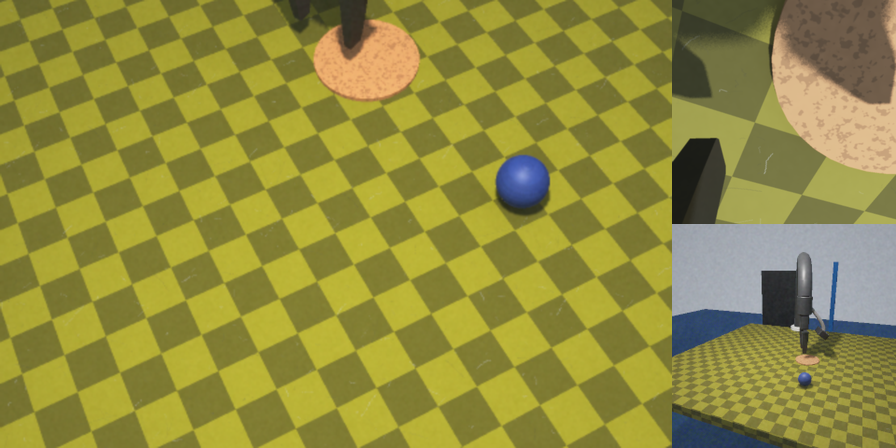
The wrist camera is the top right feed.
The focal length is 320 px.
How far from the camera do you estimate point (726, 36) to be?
0.095 meters

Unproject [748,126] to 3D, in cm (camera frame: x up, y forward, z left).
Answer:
(-0.5, 11.5, 1.2)

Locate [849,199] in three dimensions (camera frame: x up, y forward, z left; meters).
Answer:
(-0.038, 0.138, -0.028)

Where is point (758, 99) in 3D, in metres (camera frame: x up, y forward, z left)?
(0.004, 0.108, 0.008)

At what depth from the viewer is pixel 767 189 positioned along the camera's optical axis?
5.34 inches

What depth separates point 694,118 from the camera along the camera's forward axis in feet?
0.375

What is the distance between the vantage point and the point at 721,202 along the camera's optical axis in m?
0.142

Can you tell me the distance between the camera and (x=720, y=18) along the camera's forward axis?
0.092 metres

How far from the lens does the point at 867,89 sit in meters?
0.098

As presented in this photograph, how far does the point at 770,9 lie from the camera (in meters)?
0.089

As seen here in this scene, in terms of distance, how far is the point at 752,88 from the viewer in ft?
0.345

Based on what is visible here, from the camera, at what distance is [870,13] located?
0.084m
